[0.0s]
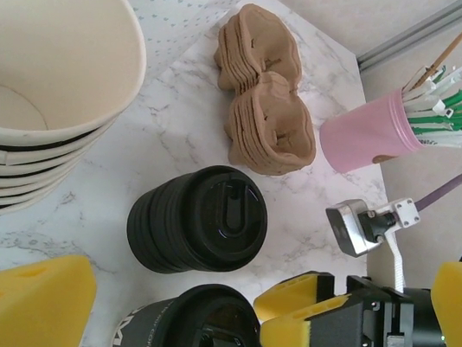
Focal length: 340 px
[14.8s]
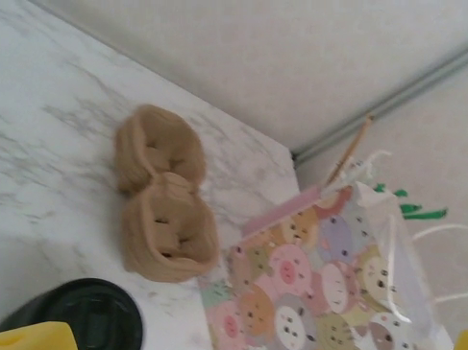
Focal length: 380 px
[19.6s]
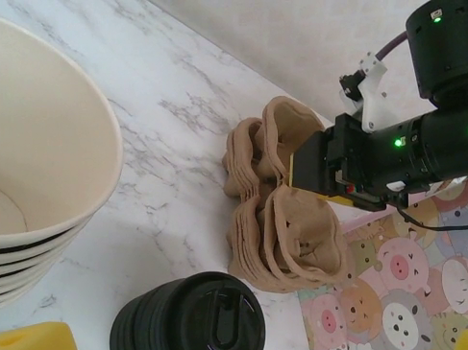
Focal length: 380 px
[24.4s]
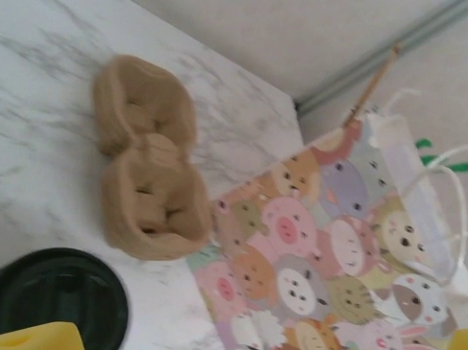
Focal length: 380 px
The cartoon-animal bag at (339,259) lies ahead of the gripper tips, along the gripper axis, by 21.2 cm.
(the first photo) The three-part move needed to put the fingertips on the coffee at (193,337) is 4.3 cm to the left, 11.6 cm down and 5.9 cm forward.
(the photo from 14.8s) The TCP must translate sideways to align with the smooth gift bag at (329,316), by 6.7 cm to the right.
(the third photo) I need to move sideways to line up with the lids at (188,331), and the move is 5.3 cm to the left.
